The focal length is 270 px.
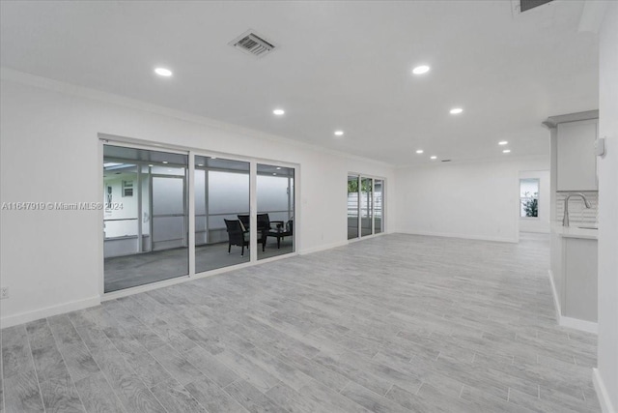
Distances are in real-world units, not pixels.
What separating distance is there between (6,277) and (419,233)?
1019 cm

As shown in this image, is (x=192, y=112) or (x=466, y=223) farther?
(x=466, y=223)

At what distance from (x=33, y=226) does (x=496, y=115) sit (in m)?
6.41

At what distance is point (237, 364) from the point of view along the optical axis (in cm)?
213

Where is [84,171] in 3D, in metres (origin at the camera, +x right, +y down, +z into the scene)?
(-2.76, -0.43, 3.28)

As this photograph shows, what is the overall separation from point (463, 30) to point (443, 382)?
267 centimetres

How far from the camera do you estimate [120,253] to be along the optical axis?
610 cm

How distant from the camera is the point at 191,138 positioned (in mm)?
4281

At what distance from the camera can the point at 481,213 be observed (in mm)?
8680

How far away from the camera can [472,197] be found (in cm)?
886

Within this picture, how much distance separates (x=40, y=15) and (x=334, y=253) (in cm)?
574

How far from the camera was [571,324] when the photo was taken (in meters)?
2.73

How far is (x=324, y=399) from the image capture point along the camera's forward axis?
1.74m

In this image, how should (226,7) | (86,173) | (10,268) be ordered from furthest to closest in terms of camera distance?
(86,173)
(10,268)
(226,7)

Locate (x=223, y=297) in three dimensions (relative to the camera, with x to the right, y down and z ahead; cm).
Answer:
(-115, 122, 360)

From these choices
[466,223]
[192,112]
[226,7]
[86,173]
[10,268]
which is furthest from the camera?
[466,223]

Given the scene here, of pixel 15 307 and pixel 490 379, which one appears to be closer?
pixel 490 379

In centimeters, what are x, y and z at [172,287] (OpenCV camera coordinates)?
(-206, 122, 402)

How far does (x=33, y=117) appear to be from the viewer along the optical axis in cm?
293

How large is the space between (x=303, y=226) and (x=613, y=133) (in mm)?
5243

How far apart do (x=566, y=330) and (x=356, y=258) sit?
3556 mm

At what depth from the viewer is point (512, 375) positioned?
77.5 inches
